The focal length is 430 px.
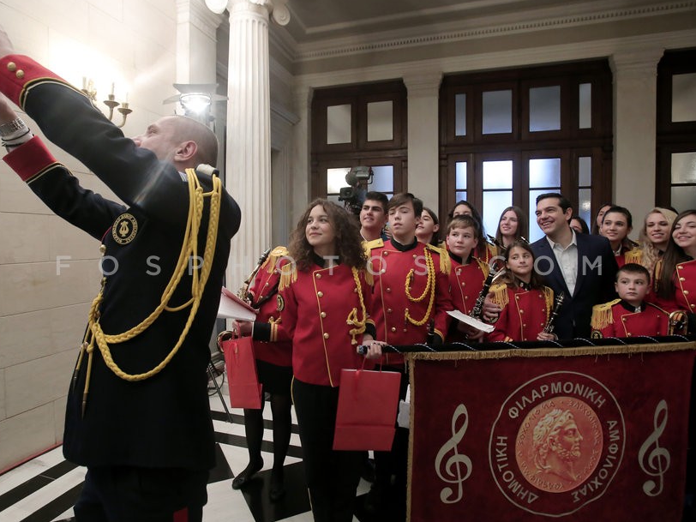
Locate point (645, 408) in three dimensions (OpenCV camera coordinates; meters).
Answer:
(1.20, 0.60, 1.80)

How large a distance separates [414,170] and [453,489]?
510cm

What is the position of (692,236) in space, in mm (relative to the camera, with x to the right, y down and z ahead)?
(1817, -131, 2360)

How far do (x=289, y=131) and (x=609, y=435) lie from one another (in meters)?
5.83

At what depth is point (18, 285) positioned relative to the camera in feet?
8.01

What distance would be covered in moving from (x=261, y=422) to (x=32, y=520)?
1.13m

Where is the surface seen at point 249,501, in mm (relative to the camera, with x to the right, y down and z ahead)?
(-506, 1227, 2168)

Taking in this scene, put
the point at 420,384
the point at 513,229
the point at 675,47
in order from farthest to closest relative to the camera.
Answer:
the point at 675,47 → the point at 513,229 → the point at 420,384

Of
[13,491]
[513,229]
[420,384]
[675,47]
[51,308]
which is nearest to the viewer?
[420,384]

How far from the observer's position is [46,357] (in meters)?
2.64

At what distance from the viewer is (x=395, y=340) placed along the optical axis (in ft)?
7.56

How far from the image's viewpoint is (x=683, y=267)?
2.36 m

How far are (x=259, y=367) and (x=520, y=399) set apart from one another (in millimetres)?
1276

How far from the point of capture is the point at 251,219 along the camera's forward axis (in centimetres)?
390

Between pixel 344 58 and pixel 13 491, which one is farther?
pixel 344 58

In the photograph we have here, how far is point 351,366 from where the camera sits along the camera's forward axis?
5.66ft

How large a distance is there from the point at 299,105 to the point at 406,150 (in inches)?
71.1

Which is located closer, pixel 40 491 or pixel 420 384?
pixel 420 384

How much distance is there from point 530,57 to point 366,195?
429cm

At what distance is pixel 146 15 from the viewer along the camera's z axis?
3.44 metres

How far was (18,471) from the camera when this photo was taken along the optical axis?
2387mm

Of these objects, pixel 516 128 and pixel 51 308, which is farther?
pixel 516 128

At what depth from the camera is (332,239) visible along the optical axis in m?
1.79
